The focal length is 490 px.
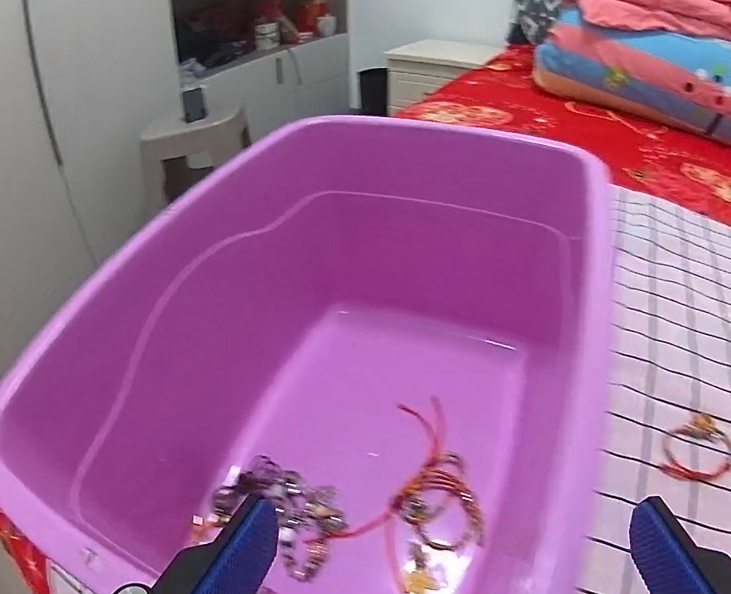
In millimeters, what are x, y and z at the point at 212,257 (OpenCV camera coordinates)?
(-104, -28, 317)

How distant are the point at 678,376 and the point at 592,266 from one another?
0.264 meters

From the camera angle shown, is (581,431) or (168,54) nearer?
(581,431)

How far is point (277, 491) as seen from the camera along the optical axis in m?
0.327

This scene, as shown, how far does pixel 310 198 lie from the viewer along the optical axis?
16.05 inches

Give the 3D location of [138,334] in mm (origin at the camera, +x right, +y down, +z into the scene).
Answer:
(-134, 17, 262)

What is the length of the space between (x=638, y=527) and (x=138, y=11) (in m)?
1.678

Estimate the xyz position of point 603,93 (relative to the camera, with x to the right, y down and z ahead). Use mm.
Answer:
(536, -510, 989)

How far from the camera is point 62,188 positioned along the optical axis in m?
1.223

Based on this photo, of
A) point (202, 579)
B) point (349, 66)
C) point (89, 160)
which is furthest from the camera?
point (349, 66)

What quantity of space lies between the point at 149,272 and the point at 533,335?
0.305 m

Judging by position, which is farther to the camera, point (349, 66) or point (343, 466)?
point (349, 66)

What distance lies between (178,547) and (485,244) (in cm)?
32.8

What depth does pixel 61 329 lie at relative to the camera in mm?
210

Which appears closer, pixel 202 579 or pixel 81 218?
pixel 202 579

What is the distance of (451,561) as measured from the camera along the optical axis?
0.909 feet

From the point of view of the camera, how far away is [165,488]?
281mm

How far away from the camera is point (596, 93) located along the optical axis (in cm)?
100.5

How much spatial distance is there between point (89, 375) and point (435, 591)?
9.51 inches

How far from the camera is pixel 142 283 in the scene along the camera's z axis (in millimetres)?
263

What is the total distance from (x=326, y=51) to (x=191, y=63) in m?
0.755

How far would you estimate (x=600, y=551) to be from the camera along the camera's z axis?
26.5 centimetres

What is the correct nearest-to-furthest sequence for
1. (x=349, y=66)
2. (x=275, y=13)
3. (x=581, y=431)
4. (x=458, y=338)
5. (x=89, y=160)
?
(x=581, y=431), (x=458, y=338), (x=89, y=160), (x=275, y=13), (x=349, y=66)
